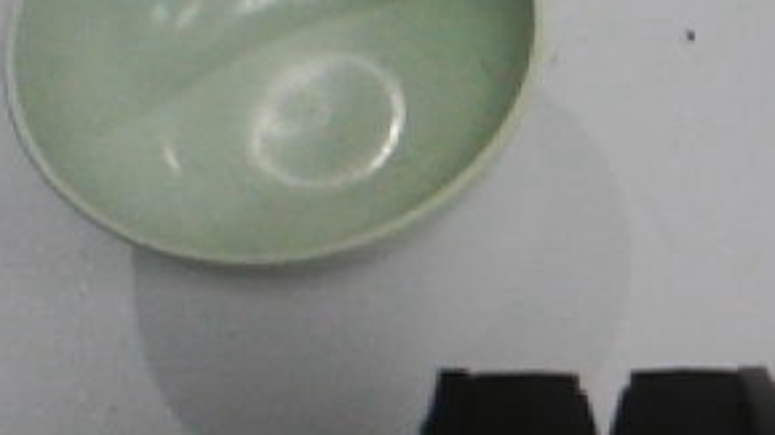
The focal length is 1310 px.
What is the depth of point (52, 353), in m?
0.353
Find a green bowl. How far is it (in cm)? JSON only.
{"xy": [271, 52], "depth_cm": 40.1}
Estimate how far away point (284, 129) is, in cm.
38.9
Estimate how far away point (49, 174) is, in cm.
31.5
